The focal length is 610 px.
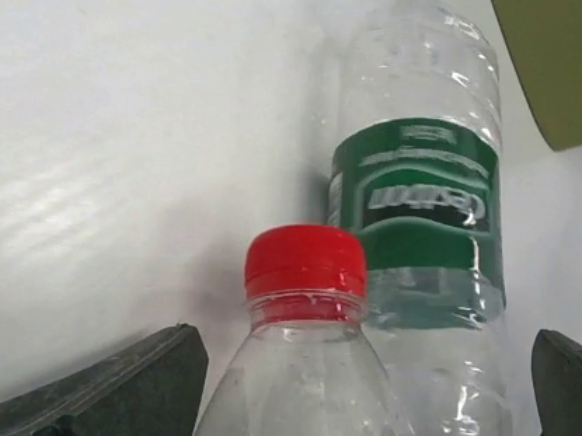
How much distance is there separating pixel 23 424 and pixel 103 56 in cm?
11.4

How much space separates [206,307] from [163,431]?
56mm

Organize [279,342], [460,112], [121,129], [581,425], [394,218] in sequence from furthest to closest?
[460,112], [394,218], [121,129], [279,342], [581,425]

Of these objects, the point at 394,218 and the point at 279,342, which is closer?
the point at 279,342

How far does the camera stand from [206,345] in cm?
17.4

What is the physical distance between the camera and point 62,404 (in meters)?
0.097

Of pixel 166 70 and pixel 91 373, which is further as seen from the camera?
pixel 166 70

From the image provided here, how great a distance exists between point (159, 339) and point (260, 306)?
30 millimetres

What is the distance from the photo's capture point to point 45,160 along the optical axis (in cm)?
15.5

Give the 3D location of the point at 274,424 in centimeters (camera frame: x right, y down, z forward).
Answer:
(-0.4, 4.5, 13.2)

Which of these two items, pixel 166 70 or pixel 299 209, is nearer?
pixel 166 70

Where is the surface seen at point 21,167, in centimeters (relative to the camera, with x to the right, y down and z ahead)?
(-6.0, -1.1, 15.0)

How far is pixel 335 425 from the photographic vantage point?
0.131 m

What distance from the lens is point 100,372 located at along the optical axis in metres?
0.112

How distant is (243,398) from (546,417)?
68mm

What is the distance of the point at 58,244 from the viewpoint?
0.496 ft

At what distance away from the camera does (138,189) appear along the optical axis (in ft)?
0.567

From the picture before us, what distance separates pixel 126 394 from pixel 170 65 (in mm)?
115

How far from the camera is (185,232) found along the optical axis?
0.592ft

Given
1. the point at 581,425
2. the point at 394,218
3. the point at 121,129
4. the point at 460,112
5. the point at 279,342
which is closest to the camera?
the point at 581,425

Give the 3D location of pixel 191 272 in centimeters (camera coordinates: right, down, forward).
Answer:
(-2.7, 1.6, 17.8)

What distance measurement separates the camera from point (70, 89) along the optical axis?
0.547 ft

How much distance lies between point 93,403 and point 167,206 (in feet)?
0.283
